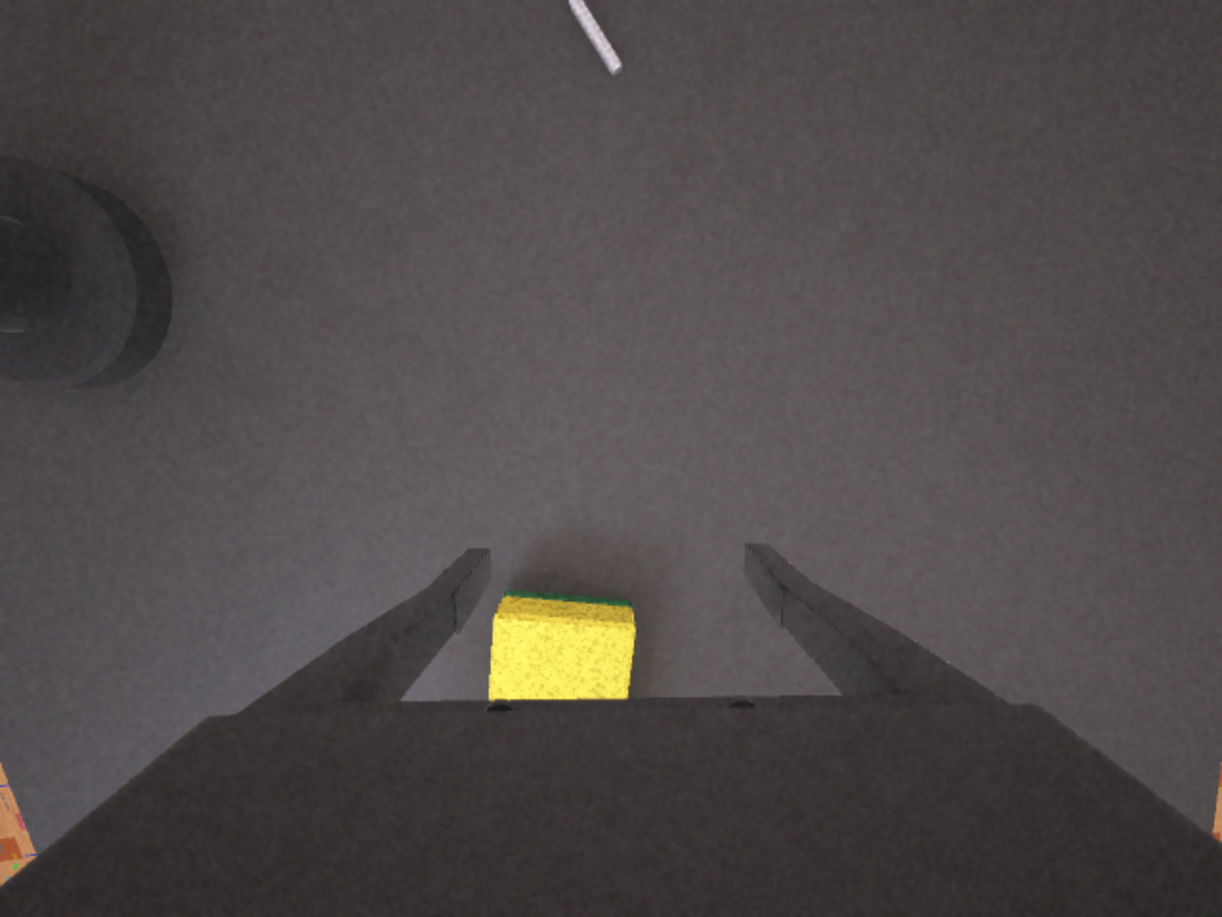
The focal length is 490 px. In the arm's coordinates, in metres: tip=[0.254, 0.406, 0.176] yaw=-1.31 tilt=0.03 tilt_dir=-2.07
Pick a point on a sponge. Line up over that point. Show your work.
Sponge: pixel (560, 646)
Spot straight below the gripper: (612, 500)
Gap right in the picture ≈ -0.024 m
Gap up in the picture ≈ -0.061 m
Picture right, in the arm's axes = (cos(yaw), sin(yaw)) = (cos(-1.31), sin(-1.31)) = (0.258, -0.966)
Picture up, in the arm's axes = (-sin(yaw), cos(yaw)) = (0.966, 0.258)
Move = gap right · picture right + gap up · picture up = -0.024 · (0.258, -0.966) + (-0.061) · (0.966, 0.258) = (-0.065, 0.007) m
Goal = tip + move = (0.254, 0.406) + (-0.065, 0.007) = (0.189, 0.413) m
Distance to move = √((-0.065)² + 0.007²) = 0.065 m
Lined up already (within 0.02 m)? 0.065 ≥ 0.02, so no
